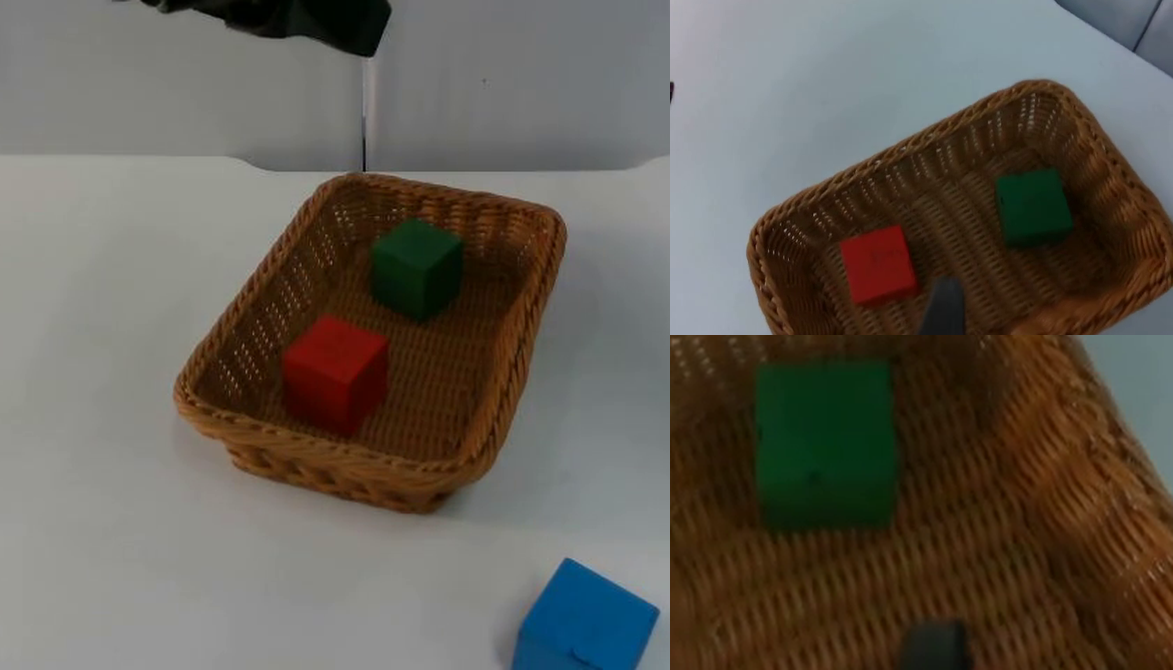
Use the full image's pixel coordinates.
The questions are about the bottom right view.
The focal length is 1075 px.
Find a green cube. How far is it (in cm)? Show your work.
Location: (823, 440)
Opposite edges: (827, 362), (827, 527)
Size in pixels = 527 - 362 = 165 px
Real size ≈ 6.3 cm
Depth = focal length × real size / size in pixels = 1075 × 6.3 / 165 = 41.0 cm
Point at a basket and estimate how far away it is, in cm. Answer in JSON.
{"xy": [1124, 533], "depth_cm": 38.5}
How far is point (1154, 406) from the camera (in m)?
0.469
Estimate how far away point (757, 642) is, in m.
0.396
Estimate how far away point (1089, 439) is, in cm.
39.4
